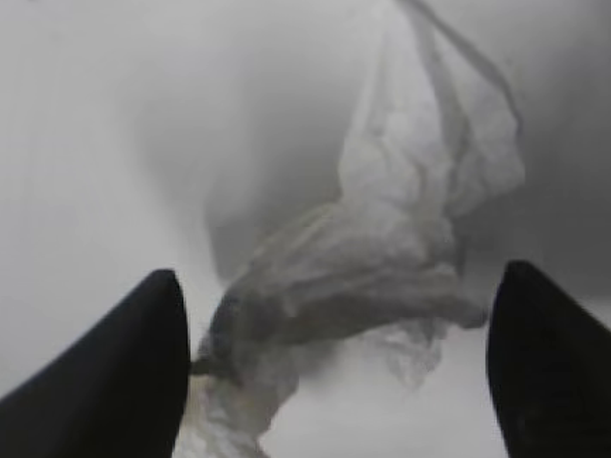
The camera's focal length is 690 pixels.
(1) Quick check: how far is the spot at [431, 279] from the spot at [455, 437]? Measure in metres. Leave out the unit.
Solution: 0.062
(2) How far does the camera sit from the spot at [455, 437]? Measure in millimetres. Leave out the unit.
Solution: 161
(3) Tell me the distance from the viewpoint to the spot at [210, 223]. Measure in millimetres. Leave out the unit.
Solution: 136
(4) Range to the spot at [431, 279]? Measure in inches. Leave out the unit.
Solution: 4.5
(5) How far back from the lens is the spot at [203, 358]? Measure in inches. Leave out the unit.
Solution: 4.9
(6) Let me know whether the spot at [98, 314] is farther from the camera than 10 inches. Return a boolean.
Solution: false
